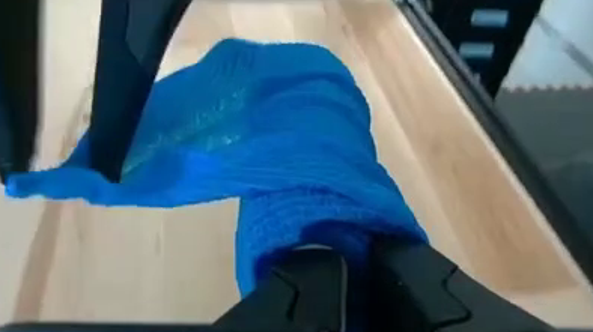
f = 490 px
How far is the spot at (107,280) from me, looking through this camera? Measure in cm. 19.1 centimeters
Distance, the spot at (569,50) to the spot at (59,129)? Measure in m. 2.114 meters
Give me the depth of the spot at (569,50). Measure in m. 1.919 meters
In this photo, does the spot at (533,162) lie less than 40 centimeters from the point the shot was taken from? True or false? true
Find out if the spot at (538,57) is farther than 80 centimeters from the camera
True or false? true
